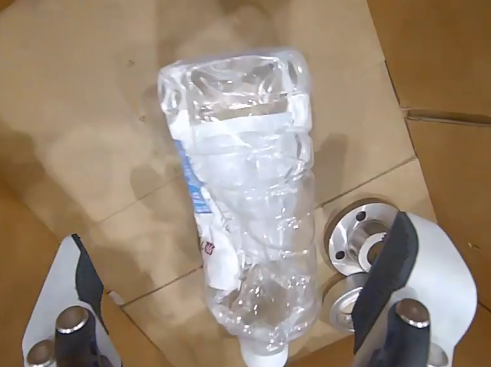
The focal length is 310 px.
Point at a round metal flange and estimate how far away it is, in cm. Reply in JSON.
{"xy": [357, 231], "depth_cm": 21.1}
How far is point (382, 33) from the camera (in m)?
0.165
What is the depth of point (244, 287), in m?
0.165
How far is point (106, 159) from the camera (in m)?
0.181
